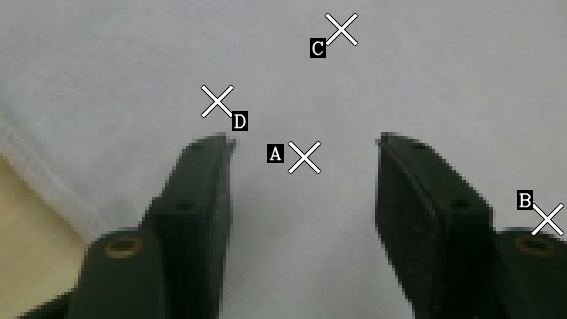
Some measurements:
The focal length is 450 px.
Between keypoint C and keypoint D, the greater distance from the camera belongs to keypoint C.
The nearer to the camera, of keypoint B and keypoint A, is keypoint A.
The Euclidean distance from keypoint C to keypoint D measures 6.9 centimeters.
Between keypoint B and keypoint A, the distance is 10.3 centimeters.
